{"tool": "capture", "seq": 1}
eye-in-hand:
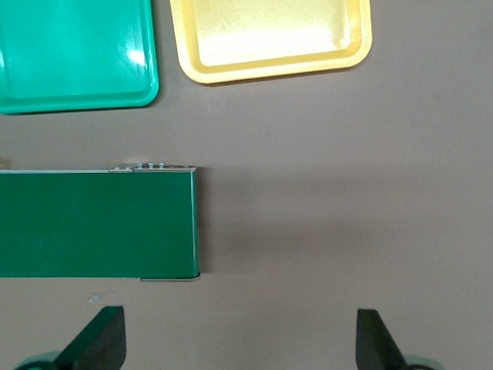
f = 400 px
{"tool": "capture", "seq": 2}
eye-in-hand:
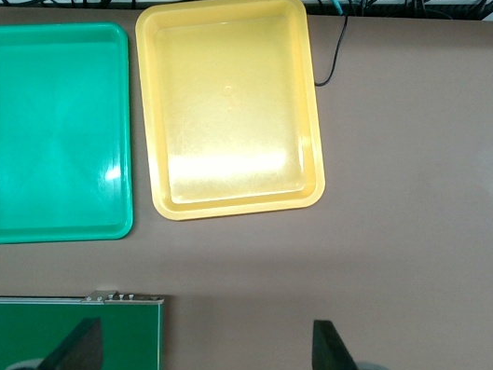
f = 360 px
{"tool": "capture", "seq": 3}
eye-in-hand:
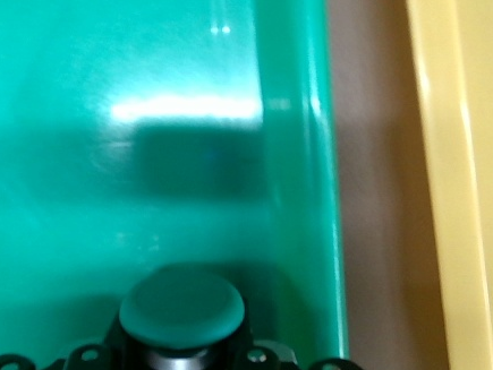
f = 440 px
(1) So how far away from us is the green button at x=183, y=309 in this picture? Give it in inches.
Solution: Around 5.1 in.
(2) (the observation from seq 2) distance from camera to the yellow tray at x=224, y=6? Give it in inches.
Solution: Maybe 22.0 in.
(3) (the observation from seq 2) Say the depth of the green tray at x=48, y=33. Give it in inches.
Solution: Depth: 22.1 in.
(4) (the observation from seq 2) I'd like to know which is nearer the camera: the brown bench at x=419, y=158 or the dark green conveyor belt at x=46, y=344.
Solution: Going with the dark green conveyor belt.
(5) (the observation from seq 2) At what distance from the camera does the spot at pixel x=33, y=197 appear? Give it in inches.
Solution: Close to 22.1 in.
